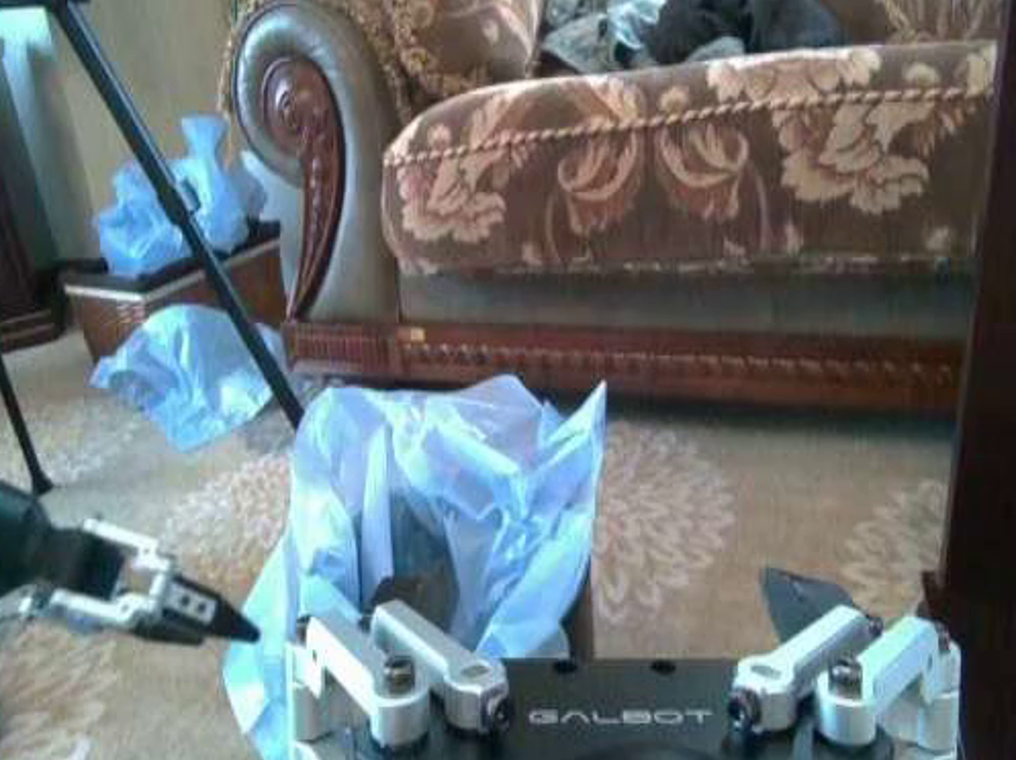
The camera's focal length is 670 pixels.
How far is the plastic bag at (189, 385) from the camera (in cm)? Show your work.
True span ≈ 29.9 cm
Opposite edges: (138, 327), (229, 429)
Span in the image = sqrt((229 - 138)^2 + (429 - 327)^2) = 137 px
Distance = focal length * true span / span in the image = 670 * 29.9 / 137 = 146.2 cm
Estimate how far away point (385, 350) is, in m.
1.277
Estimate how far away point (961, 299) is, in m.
0.952
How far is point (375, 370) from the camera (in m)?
1.288
